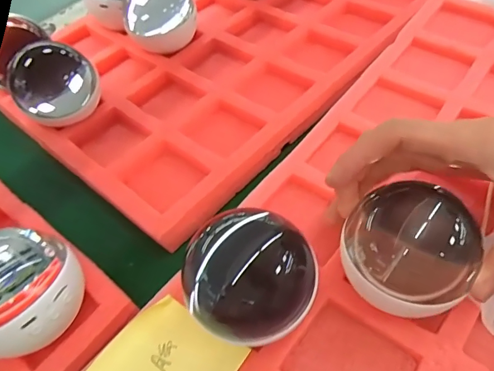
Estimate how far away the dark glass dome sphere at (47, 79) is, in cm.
38.4
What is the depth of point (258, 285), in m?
0.206
